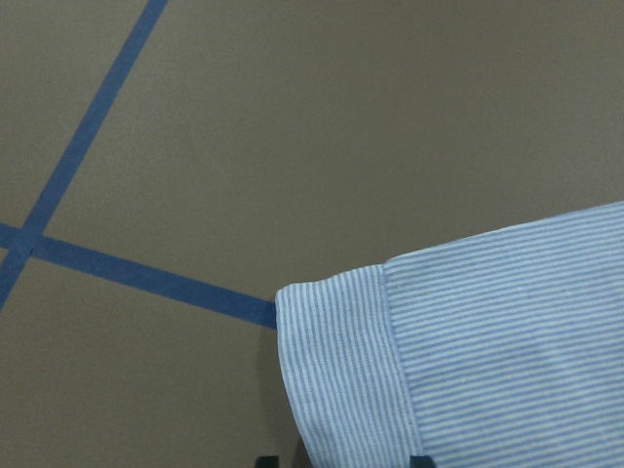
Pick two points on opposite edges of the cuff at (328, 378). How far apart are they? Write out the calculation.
Real size ≈ 4.2 cm
Endpoints: (284, 388), (399, 364)
Size in pixels = √((399 − 284)² + (388 − 364)²) = 117 px
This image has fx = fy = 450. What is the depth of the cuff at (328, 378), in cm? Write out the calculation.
Depth = focal length × real size / size in pixels = 450 × 4.2 / 117 = 16.2 cm
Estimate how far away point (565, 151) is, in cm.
20.1
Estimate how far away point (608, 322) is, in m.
0.17
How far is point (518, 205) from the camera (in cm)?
19.3
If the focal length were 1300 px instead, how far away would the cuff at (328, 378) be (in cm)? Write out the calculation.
Depth = focal length × real size / size in pixels = 1300 × 4.2 / 117 = 46.7 cm
